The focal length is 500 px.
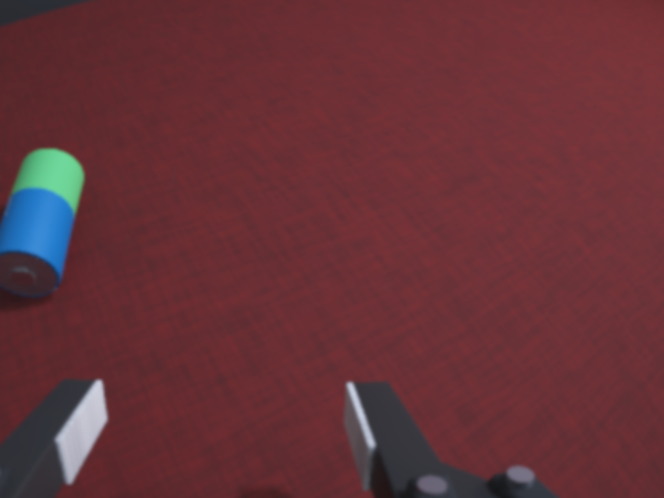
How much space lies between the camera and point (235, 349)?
0.506 feet

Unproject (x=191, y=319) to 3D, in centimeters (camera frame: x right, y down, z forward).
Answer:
(-4.6, 2.3, 15.8)

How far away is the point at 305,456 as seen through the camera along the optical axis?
5.34 inches

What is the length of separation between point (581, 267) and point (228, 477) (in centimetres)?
16.7

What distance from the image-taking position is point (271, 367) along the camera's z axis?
152 millimetres

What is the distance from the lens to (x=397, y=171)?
0.222 m

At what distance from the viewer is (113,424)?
0.131m

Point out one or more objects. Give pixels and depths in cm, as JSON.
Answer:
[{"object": "battery", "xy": [36, 224], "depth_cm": 14.3}]

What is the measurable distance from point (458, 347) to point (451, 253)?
1.67 inches

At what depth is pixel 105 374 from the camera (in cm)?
14.0

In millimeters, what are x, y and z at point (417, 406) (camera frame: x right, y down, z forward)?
(27, 49, 151)

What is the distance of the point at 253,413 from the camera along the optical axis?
0.464 feet

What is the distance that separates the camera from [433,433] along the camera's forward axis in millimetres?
146
